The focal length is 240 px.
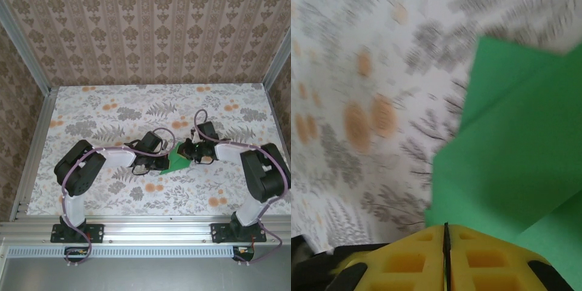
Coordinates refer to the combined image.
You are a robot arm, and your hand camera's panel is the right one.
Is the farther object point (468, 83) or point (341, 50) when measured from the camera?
point (341, 50)

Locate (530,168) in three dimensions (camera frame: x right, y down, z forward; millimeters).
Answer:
(35, 9, 86)

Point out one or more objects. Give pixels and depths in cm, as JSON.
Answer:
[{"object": "paper", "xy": [539, 158], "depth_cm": 8.2}]

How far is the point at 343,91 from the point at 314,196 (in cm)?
19.7

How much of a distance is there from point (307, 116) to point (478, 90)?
0.767 ft

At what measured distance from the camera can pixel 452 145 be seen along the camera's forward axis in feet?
0.39

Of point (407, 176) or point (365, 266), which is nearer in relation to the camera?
point (365, 266)

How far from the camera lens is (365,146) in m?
0.19

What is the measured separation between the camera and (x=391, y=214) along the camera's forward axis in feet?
0.60

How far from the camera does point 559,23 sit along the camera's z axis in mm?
74

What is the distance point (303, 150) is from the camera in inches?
12.37

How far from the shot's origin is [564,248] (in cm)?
8.5

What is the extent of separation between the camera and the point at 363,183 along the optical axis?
0.21m

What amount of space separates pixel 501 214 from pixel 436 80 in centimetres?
7.0

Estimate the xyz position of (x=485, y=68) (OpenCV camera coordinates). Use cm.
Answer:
(2.0, -3.2, 9.7)

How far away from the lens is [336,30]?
0.18 meters

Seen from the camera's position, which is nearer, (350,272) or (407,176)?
(350,272)
